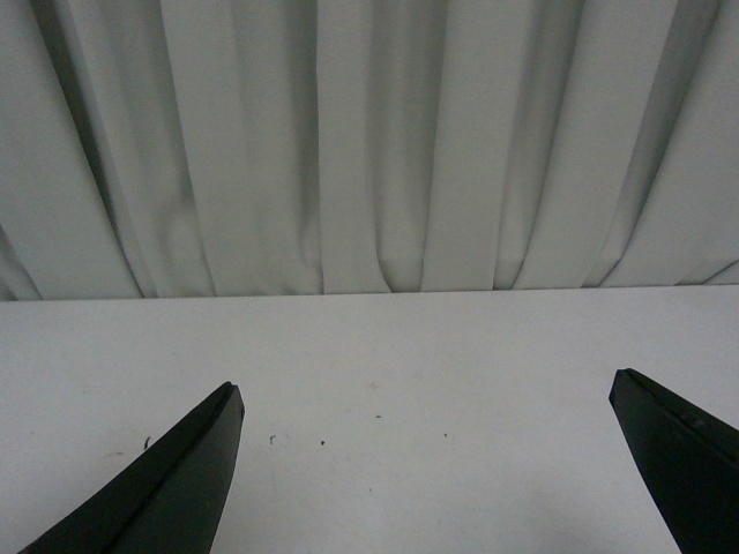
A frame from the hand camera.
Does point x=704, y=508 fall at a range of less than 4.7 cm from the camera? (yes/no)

No.

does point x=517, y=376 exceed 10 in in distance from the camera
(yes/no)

Yes.

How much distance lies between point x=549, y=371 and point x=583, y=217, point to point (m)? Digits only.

0.186

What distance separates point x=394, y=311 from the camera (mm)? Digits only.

588

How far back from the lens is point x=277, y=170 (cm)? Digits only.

50.0

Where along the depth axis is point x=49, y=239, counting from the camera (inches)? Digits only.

21.4

